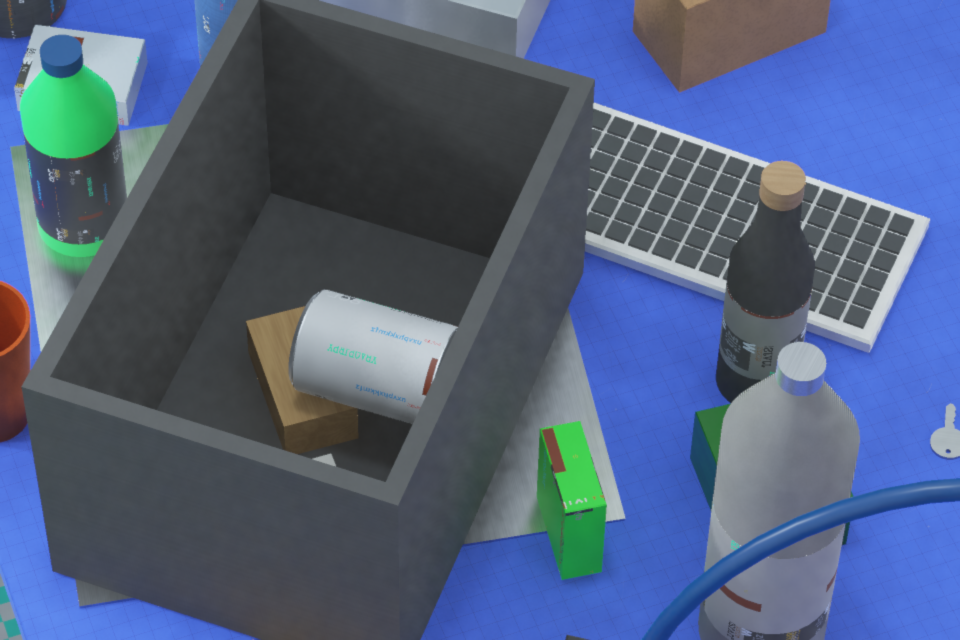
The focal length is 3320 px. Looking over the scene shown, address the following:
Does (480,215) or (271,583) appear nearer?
(271,583)

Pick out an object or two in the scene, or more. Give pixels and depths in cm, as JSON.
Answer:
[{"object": "bottle", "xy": [772, 484], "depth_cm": 208.5}, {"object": "box", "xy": [571, 500], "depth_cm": 225.2}]

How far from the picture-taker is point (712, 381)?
242.3cm

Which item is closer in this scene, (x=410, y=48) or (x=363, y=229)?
(x=410, y=48)

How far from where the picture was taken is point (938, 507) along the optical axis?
235.9cm

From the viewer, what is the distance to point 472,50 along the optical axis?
7.601ft

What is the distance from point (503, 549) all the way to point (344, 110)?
34.2 centimetres

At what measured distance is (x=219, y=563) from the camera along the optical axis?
222.3cm

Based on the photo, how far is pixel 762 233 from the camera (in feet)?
7.45

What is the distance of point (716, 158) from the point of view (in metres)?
2.52

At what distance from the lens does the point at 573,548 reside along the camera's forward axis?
2.29 metres

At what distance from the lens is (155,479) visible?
2168 millimetres

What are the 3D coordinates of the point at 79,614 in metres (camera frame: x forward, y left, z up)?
(2.297, 0.277, -0.204)

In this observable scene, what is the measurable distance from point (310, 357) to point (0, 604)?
1.15m

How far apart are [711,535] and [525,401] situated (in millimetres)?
256

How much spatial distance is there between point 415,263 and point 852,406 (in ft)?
1.12

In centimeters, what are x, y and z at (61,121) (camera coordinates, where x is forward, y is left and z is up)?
(236.8, 29.9, 14.2)
